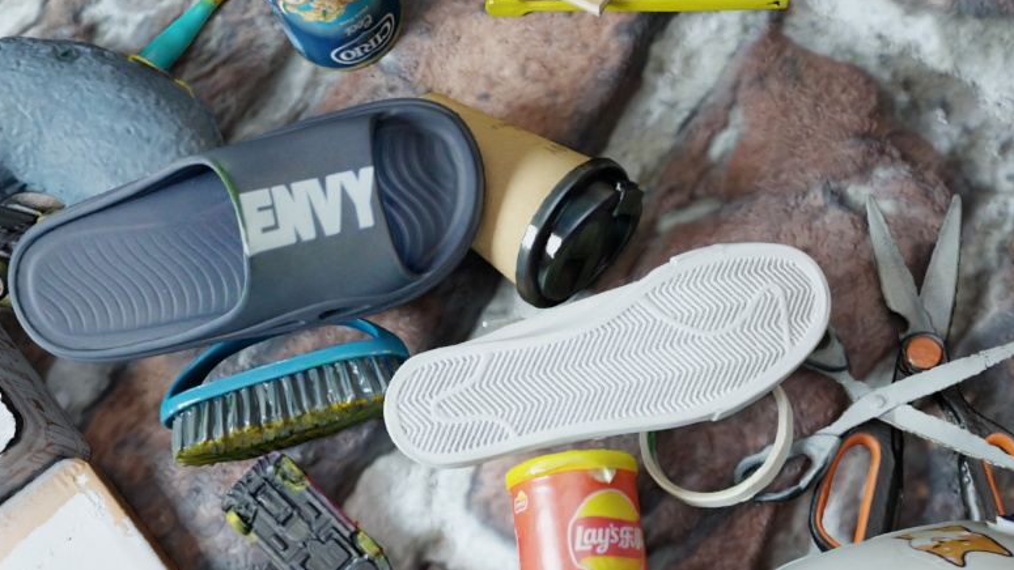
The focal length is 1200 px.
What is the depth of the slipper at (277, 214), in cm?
62.3
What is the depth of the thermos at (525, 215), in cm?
68.6
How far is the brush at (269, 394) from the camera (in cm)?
67.9
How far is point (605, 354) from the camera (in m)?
0.608
